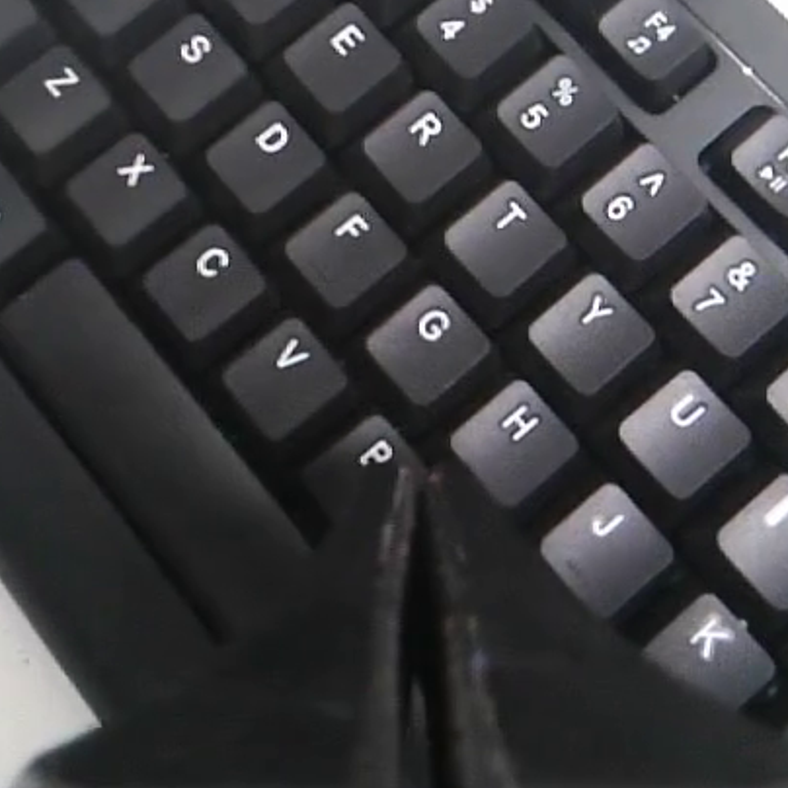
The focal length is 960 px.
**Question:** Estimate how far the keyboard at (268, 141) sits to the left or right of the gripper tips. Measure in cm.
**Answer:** 2.2 cm left or so.

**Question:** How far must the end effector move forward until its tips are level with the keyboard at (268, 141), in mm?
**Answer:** I'd say 47 mm.

